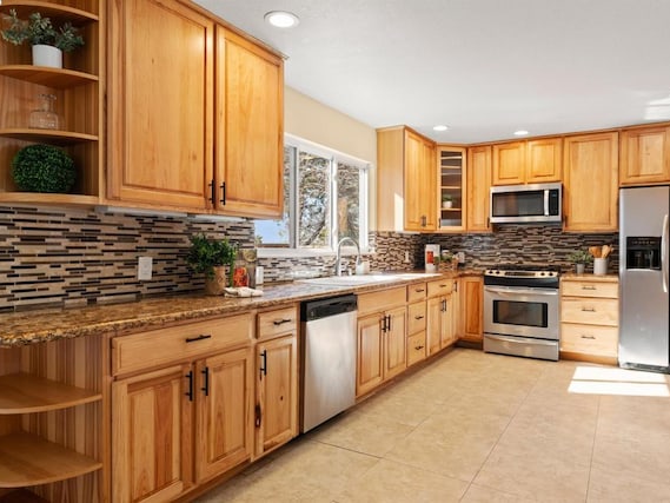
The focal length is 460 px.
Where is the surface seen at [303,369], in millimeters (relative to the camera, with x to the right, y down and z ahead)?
(-182, 681, 2677)

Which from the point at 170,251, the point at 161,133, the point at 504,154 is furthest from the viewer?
the point at 504,154

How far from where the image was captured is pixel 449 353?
4.98m

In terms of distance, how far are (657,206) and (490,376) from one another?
7.17 feet

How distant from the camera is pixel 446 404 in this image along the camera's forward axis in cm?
338

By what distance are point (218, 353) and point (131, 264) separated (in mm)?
735

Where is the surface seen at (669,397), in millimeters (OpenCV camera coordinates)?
(2602, 1136, 3516)

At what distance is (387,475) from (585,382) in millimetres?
2466

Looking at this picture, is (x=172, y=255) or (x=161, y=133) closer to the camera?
(x=161, y=133)

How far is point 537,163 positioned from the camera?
16.4 ft

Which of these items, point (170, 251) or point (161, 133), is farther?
point (170, 251)

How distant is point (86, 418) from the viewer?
5.66ft

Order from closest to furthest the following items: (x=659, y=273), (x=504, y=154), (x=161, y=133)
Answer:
(x=161, y=133), (x=659, y=273), (x=504, y=154)

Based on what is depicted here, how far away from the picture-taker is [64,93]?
2.09 meters

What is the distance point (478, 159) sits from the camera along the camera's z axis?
5.38 m

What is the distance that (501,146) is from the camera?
5.22m

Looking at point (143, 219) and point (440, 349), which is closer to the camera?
point (143, 219)

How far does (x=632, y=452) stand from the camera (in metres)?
2.57

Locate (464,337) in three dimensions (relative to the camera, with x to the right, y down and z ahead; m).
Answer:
(1.47, 0.98, 5.21)

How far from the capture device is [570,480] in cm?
228

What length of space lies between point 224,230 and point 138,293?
73cm

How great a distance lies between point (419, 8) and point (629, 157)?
3330mm

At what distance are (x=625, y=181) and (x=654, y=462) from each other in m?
3.01
